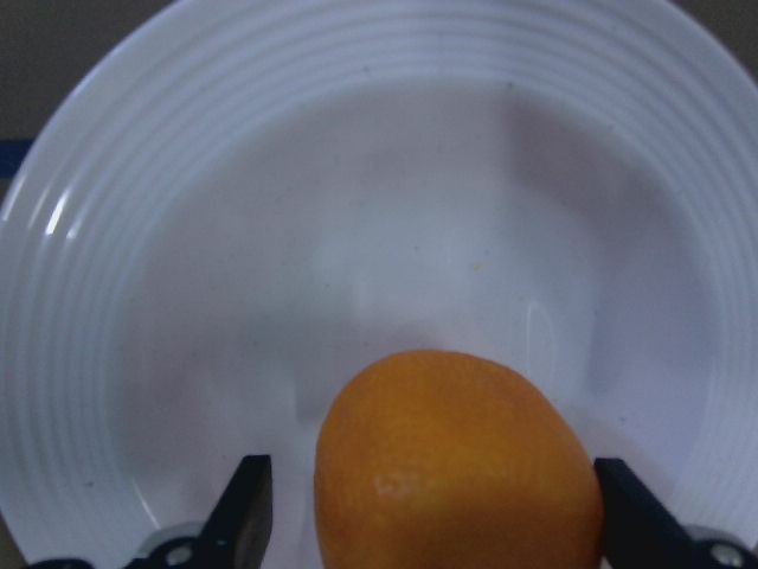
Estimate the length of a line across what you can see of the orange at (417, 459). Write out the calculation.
Actual span ≈ 5.9 cm
Opposite edges: (316, 459), (589, 459)
Span in pixels = 589 − 316 = 273 px
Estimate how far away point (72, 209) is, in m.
0.119
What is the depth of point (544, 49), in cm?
12.4
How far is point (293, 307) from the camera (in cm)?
15.2
